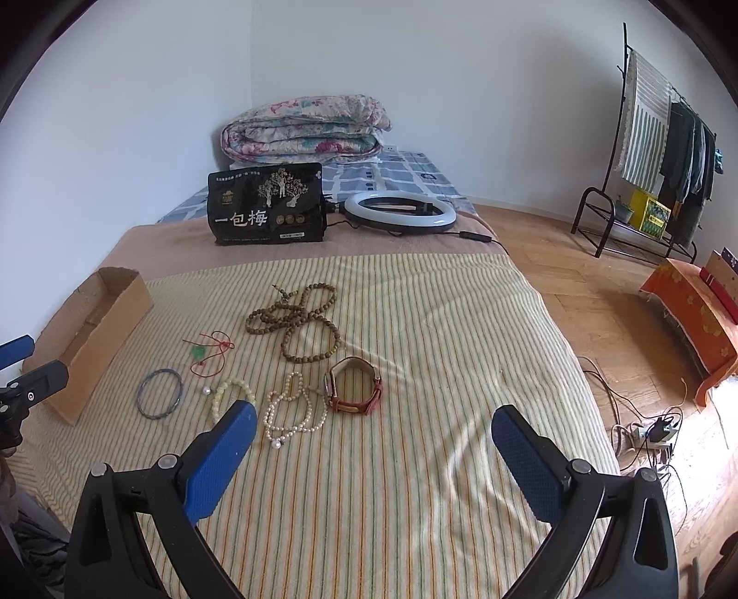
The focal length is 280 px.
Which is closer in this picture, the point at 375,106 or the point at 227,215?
the point at 227,215

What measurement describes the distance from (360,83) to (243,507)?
178.5 cm

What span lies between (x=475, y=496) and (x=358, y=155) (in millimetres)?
1250

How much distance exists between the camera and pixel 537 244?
1.32m

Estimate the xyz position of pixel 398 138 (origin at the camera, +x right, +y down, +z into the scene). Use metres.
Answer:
(0.158, -1.066, 1.410)

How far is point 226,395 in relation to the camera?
268 millimetres

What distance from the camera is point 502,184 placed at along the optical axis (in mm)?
1571

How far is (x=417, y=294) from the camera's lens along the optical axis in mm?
397

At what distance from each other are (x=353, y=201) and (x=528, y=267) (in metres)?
0.92

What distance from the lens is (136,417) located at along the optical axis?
0.23m

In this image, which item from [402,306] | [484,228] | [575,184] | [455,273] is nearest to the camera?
[402,306]

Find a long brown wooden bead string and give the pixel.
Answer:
(300, 323)

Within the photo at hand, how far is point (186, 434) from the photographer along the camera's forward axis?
0.23m

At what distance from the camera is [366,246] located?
504 millimetres

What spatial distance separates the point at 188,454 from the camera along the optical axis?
2.57 inches

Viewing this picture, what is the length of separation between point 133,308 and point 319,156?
103.8 centimetres

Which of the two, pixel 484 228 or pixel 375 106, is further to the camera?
pixel 375 106

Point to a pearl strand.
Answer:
(291,413)

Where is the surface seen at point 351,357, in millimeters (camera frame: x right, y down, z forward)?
(-21, 39, 294)
